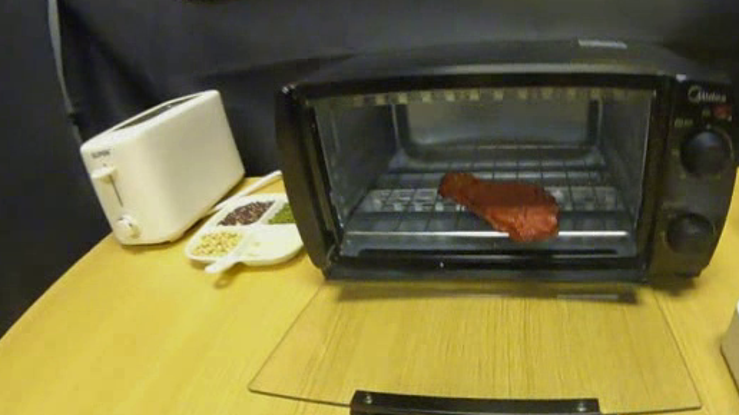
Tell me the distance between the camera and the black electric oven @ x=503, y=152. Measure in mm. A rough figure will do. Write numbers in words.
Five hundred five millimetres
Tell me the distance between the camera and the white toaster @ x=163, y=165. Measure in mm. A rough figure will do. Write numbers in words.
Five hundred three millimetres
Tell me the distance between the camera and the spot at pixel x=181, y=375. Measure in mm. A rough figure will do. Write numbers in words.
Three hundred twenty-three millimetres
